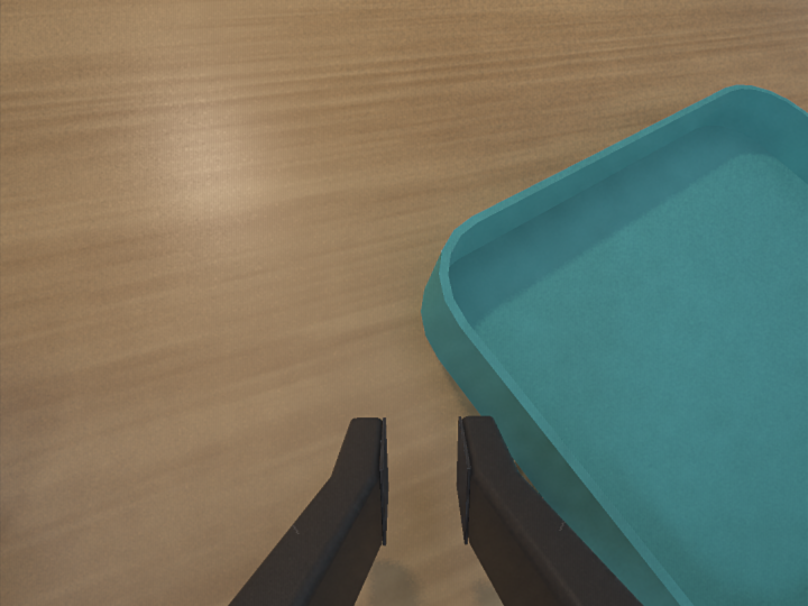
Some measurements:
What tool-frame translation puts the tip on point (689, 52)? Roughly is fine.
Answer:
Right: 6 inches, up: 4 inches and forward: 8 inches.
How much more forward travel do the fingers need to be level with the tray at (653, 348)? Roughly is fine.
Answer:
2 inches.
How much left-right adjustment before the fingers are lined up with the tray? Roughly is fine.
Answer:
Right: 3 inches.
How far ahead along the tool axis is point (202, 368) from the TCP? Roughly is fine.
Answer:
1 inch.
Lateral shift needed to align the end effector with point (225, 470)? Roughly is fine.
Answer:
Left: 2 inches.
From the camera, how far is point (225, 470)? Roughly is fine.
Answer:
5 inches.
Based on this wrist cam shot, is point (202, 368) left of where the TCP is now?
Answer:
Yes.
